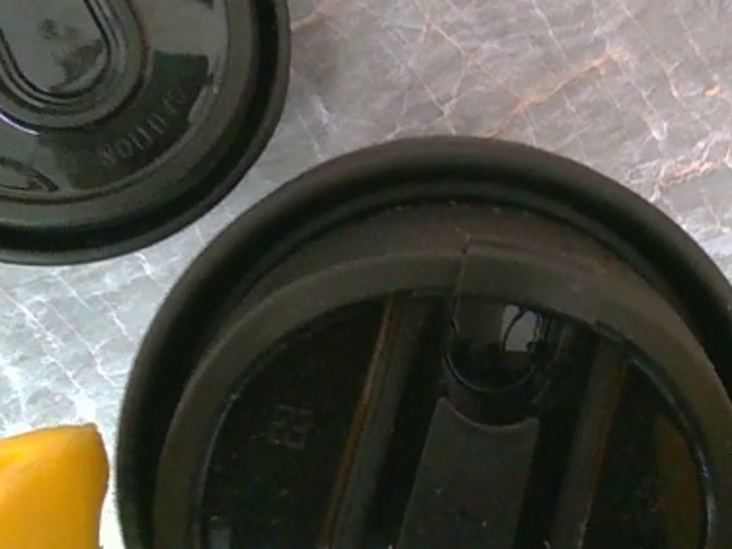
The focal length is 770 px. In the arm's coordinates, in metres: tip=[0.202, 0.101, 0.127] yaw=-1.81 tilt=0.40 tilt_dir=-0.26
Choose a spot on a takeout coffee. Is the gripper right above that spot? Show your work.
Takeout coffee: pixel (457, 450)
Going straight down, the gripper lands at: (458, 466)
Gap right in the picture ≈ 0.000 m
Gap up in the picture ≈ 0.004 m
Picture right, in the arm's axes = (cos(yaw), sin(yaw)) = (cos(-1.81), sin(-1.81)) = (-0.237, -0.972)
Picture up, in the arm's axes = (-sin(yaw), cos(yaw)) = (0.972, -0.237)
Move = gap right * picture right + gap up * picture up = 0.000 * (-0.237, -0.972) + 0.004 * (0.972, -0.237) = (0.004, -0.001) m
Goal = tip + move = (0.202, 0.101) + (0.004, -0.001) = (0.206, 0.100) m
Length of the move = sqrt(0.004^2 + (-0.001)^2) = 0.004 m
Lined up (within 0.02 m)? 0.004 < 0.02, so yes
